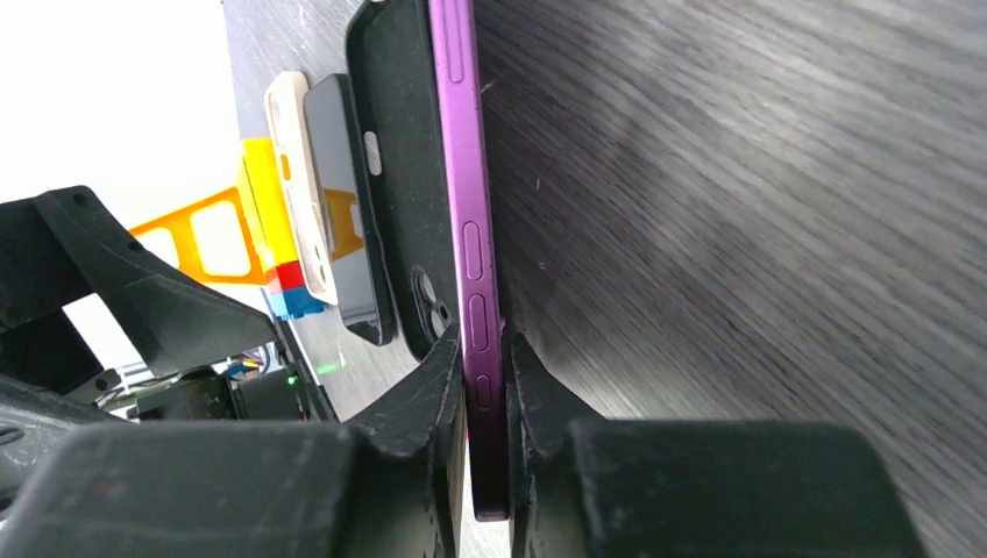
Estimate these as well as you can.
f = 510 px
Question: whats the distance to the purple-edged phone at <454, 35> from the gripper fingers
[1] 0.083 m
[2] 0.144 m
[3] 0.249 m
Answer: 1

